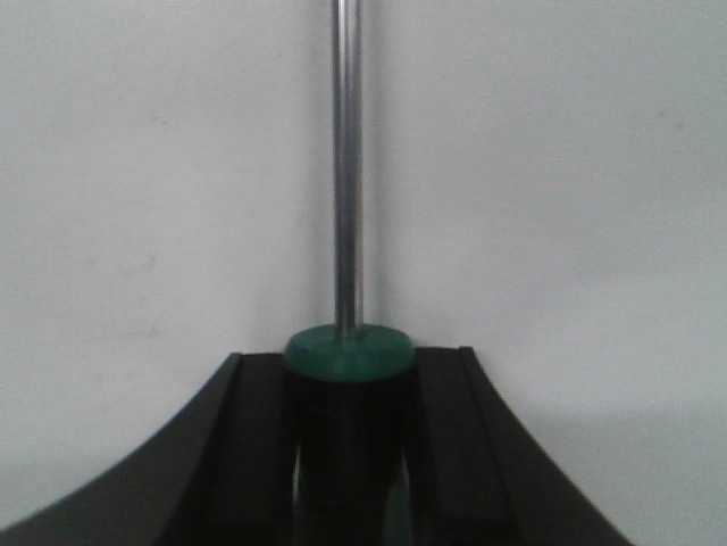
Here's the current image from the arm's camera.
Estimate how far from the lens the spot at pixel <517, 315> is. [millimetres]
116mm

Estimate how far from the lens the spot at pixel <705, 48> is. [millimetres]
108mm

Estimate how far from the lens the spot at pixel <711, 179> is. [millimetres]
111mm

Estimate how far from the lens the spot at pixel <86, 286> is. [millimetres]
117mm

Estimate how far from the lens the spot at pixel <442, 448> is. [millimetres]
78mm

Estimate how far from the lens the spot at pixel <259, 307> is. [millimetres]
117mm

